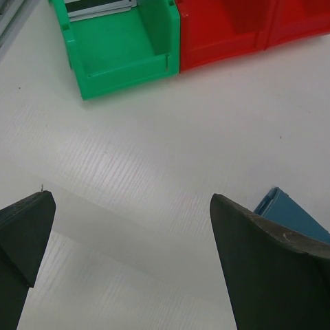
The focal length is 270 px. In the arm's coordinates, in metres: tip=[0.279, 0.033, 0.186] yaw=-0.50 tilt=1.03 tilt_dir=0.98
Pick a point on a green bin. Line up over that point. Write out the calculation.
Green bin: at (123, 48)
Where the gripper would land: (114, 200)
Error right in the picture ≈ 0.007 m
Error up in the picture ≈ 0.194 m
Picture right, in the arm's axes = (cos(yaw), sin(yaw)) = (cos(-0.50), sin(-0.50)) = (0.878, -0.479)
Picture up, in the arm's axes = (-sin(yaw), cos(yaw)) = (0.479, 0.878)
Move = error right * picture right + error up * picture up = 0.007 * (0.878, -0.479) + 0.194 * (0.479, 0.878) = (0.099, 0.167) m
Goal = tip + move = (0.279, 0.033) + (0.099, 0.167) = (0.378, 0.200) m
Distance to move = sqrt(0.099^2 + 0.167^2) = 0.194 m
Lined up to begin with (within 0.02 m)? 0.194 >= 0.02, so no
